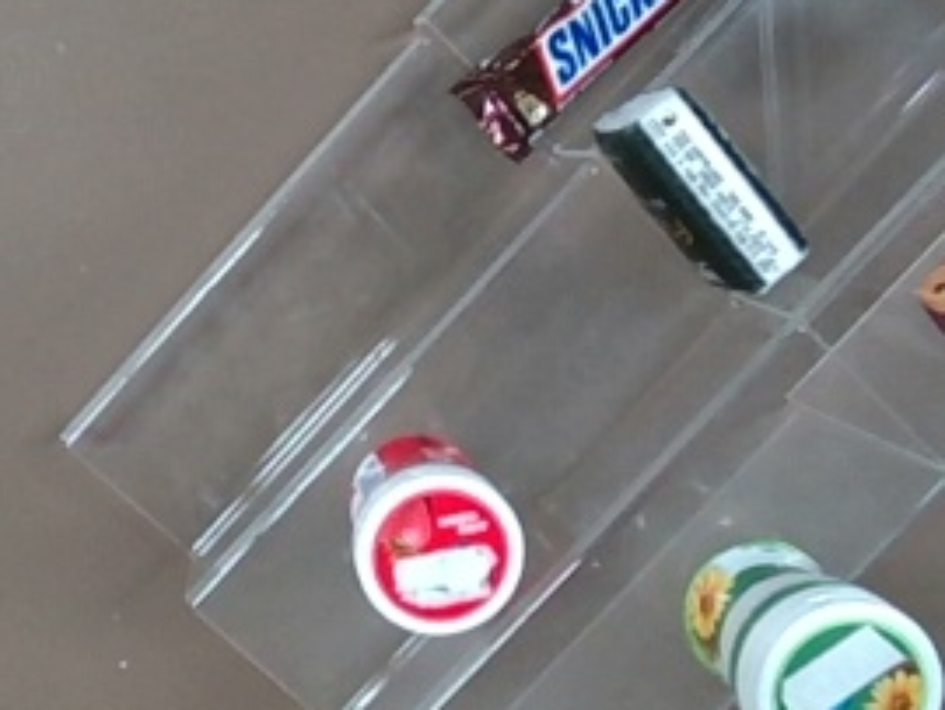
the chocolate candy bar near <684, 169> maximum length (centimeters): 7.0
